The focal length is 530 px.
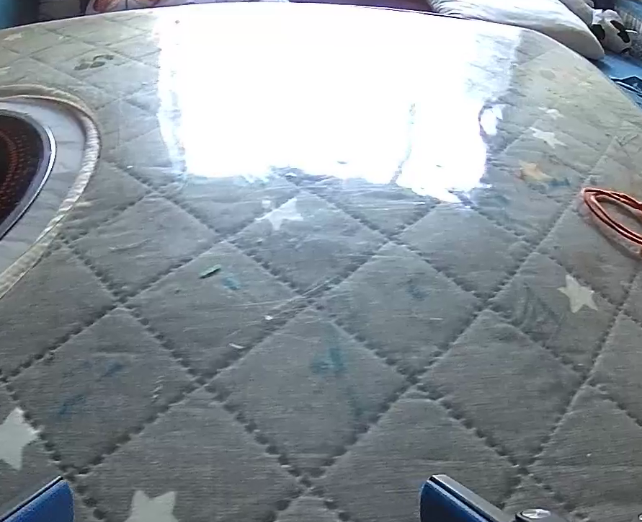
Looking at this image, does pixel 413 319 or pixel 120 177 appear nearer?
pixel 413 319

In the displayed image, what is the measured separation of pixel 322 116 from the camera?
34.2cm

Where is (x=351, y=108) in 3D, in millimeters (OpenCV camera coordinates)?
(22, -103, 355)

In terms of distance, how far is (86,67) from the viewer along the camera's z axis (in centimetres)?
40.1

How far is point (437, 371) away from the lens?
19.6 cm

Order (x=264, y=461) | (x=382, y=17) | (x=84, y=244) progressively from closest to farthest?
(x=264, y=461) < (x=84, y=244) < (x=382, y=17)

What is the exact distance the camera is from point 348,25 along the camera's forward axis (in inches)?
19.93

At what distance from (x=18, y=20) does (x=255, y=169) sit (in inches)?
63.74

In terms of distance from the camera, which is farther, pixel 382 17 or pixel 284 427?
pixel 382 17

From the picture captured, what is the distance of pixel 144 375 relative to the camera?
18.3 centimetres

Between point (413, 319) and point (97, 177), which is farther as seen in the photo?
point (97, 177)

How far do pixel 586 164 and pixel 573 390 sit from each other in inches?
8.17

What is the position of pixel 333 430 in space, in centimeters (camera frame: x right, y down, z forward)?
(0.5, 5.6, 17.4)

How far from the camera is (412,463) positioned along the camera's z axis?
0.549 feet

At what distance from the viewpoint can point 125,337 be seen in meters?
0.195

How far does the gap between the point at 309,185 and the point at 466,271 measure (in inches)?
3.61

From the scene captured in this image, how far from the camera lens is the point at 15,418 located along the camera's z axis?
0.163m

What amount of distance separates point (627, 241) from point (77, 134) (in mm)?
342

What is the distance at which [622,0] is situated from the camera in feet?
6.298

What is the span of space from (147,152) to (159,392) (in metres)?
0.167

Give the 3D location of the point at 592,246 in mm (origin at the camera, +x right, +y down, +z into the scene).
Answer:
(149, -13, 271)

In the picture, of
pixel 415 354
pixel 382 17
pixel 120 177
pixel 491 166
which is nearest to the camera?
pixel 415 354

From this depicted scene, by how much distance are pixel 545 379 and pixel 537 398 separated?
0.036ft
